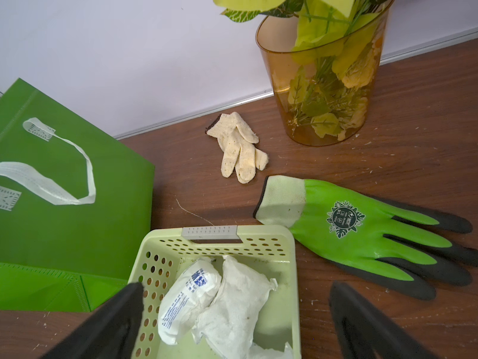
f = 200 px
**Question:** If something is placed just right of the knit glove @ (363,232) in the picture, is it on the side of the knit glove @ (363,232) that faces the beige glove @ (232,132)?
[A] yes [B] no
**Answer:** [B] no

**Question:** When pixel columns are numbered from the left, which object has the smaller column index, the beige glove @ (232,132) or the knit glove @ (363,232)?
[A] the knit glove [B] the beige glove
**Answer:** [B] the beige glove

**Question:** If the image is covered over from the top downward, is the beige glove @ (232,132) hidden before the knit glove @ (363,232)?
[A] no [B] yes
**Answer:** [B] yes

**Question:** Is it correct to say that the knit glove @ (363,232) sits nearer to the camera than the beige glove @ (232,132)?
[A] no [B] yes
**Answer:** [B] yes

